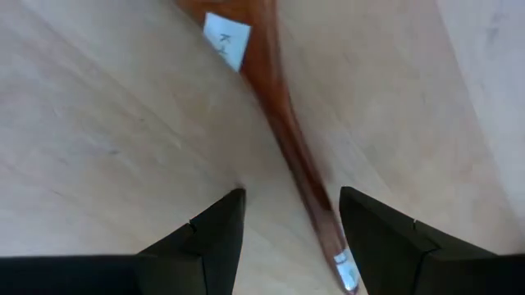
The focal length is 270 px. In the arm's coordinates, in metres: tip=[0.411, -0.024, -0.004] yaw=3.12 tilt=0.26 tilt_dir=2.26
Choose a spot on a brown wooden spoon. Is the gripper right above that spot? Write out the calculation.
Brown wooden spoon: pixel (279, 107)
Going straight down, the gripper lands at: (289, 196)
Gap right in the picture ~ -0.005 m
Gap up in the picture ~ 0.040 m
Picture right, in the arm's axes = (cos(yaw), sin(yaw)) = (cos(3.12), sin(3.12)) = (-1.000, 0.022)
Picture up, in the arm's axes = (-sin(yaw), cos(yaw)) = (-0.022, -1.000)
Move = gap right * picture right + gap up * picture up = -0.005 * (-1.000, 0.022) + 0.040 * (-0.022, -1.000) = (0.004, -0.040) m
Target = tip + move = (0.411, -0.024) + (0.004, -0.040) = (0.415, -0.064) m
Distance to move = sqrt(0.004**2 + (-0.040)**2) = 0.040 m
Lined up (within 0.02 m)? 0.040 >= 0.02, so no
